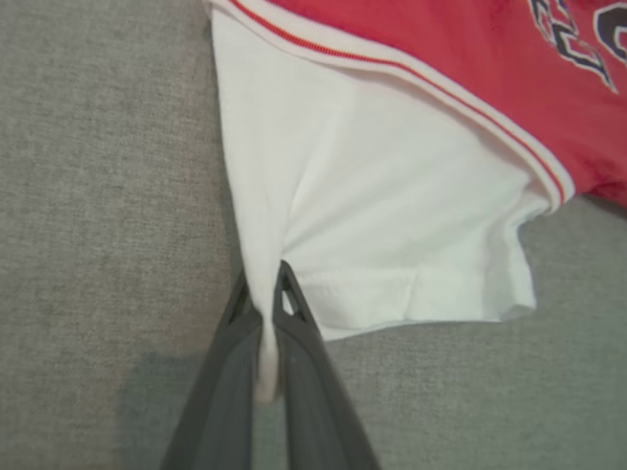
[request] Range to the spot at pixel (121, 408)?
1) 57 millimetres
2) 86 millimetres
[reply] 2
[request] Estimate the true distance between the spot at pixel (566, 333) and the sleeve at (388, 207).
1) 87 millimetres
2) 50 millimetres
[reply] 1
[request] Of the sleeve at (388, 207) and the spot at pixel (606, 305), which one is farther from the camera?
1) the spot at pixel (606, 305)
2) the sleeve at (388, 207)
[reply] 1
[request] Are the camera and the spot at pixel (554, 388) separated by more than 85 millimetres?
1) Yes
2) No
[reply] 1
